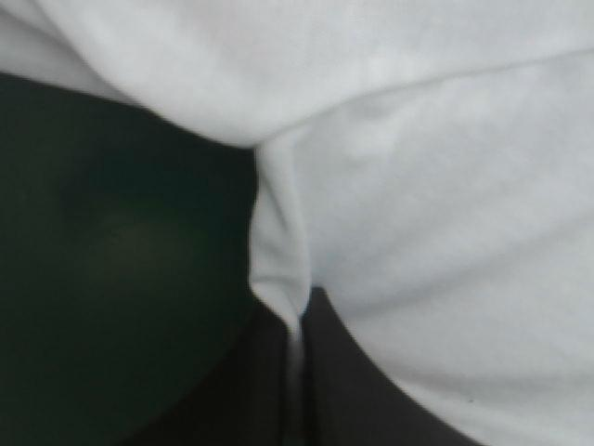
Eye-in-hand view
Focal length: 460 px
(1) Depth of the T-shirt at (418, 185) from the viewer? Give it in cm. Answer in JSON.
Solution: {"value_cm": 11.0}
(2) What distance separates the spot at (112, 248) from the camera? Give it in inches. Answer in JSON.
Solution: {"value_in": 4.4}
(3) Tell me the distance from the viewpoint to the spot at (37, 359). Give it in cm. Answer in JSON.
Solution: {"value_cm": 12.6}
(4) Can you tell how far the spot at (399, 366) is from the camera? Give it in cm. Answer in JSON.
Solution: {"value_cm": 12.6}
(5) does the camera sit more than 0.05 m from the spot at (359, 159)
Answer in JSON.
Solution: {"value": true}
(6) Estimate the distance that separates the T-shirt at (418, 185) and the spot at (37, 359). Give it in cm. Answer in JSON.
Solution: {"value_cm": 11.1}
